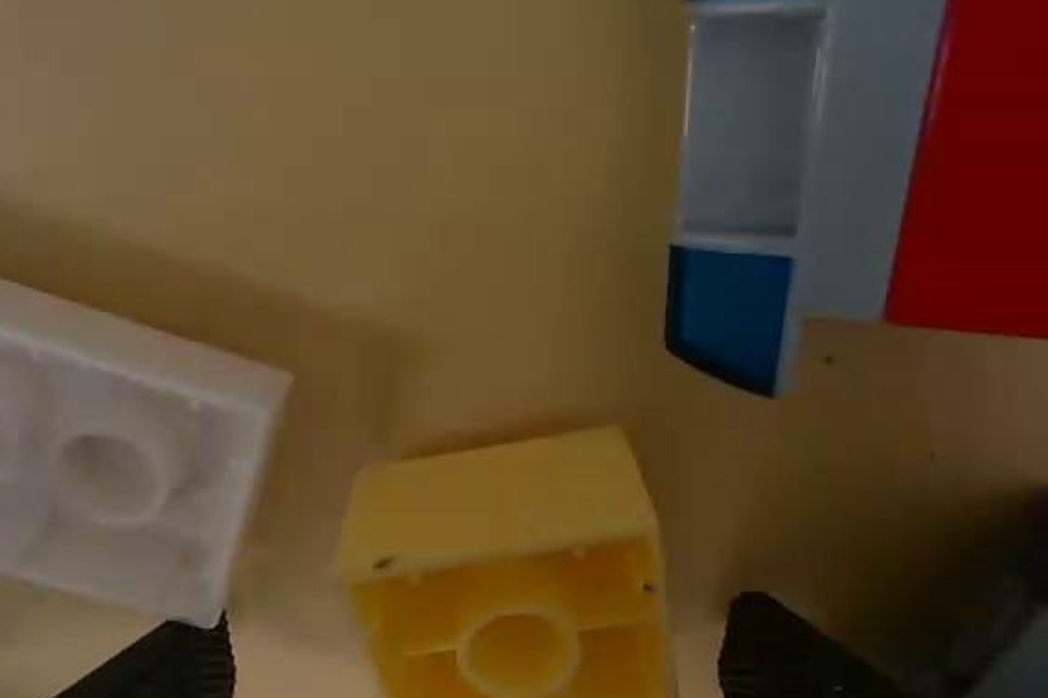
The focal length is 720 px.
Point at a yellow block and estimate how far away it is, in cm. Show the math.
Location: (502, 574)
Endpoints: (370, 649), (663, 617)
Size in the image = sqrt((663 - 370)^2 + (649 - 617)^2) = 295 px
True size ≈ 3.1 cm
Depth = focal length * true size / size in the image = 720 * 3.1 / 295 = 7.6 cm
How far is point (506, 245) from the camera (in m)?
0.08
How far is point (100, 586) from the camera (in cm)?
8.6
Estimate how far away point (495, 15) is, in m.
0.07
